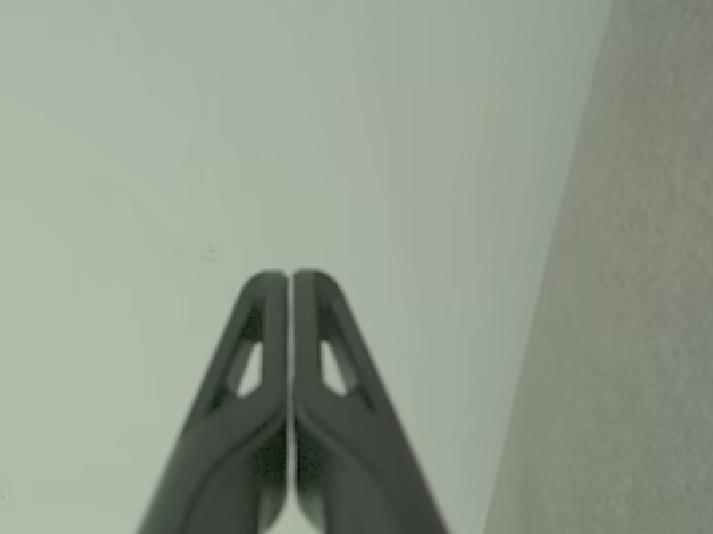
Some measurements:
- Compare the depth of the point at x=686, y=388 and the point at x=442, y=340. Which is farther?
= point at x=442, y=340
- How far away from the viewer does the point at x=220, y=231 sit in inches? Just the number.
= 27.7
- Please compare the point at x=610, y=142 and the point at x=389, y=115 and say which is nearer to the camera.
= point at x=610, y=142
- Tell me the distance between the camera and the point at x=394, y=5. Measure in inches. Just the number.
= 23.1
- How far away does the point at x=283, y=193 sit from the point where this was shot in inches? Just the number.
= 26.8
